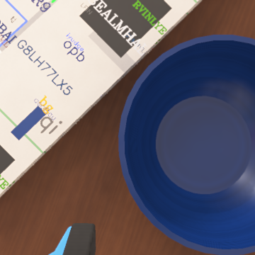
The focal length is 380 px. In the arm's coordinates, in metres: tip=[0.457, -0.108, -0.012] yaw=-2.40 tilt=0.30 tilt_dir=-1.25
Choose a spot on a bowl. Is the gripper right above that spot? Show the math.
Bowl: at (225, 143)
Going straight down, the gripper lands at: (155, 220)
Offset right in the image ≈ 0.052 m
Offset up in the image ≈ 0.039 m
Image right, in the arm's axes = (cos(yaw), sin(yaw)) = (cos(-2.40), sin(-2.40)) = (-0.737, -0.675)
Image up, in the arm's axes = (-sin(yaw), cos(yaw)) = (0.675, -0.737)
Move = offset right × image right + offset up × image up = 0.052 × (-0.737, -0.675) + 0.039 × (0.675, -0.737) = (-0.012, -0.064) m
Target = tip + move = (0.457, -0.108) + (-0.012, -0.064) = (0.445, -0.172) m
Distance to move = √((-0.012)² + (-0.064)²) = 0.065 m
Lined up (within 0.02 m)? 0.065 ≥ 0.02, so no
